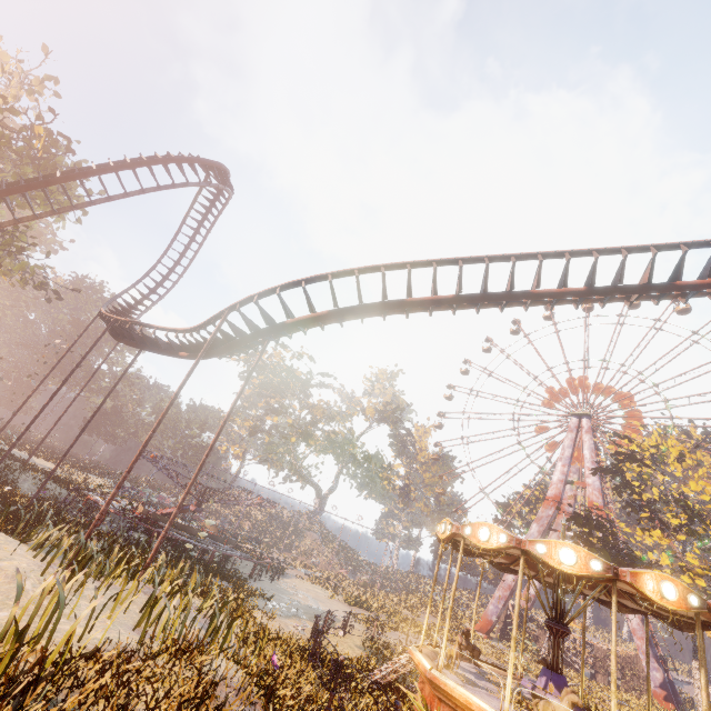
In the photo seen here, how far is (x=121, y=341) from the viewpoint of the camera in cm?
2020

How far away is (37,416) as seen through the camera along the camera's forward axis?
55.9 feet

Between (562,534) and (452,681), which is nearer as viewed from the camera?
(452,681)

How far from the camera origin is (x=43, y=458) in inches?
1234

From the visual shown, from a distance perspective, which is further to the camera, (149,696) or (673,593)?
(673,593)

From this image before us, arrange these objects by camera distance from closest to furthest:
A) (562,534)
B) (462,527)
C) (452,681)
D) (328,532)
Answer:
1. (452,681)
2. (462,527)
3. (562,534)
4. (328,532)

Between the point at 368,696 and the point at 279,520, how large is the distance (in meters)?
42.5

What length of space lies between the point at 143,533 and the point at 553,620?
20.4 metres

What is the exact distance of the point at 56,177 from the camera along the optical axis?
18578 millimetres

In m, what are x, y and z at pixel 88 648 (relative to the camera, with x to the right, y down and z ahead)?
(-4.24, 4.65, 5.64)

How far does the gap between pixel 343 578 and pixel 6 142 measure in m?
45.5

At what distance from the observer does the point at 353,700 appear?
986cm

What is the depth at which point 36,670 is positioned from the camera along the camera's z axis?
15.5ft

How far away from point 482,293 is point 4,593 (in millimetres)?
14352

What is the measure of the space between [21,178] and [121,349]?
196ft

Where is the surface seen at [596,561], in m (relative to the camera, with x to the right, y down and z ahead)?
(5.60, 4.80, 8.27)

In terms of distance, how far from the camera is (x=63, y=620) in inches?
251

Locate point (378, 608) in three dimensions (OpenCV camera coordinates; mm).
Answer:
(1622, 17996, 25312)

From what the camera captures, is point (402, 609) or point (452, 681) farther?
point (402, 609)

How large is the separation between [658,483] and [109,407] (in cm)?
9045

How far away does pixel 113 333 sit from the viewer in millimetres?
21531

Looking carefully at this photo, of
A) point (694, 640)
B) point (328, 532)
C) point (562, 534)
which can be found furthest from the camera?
point (328, 532)

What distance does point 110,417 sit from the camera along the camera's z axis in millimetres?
59188
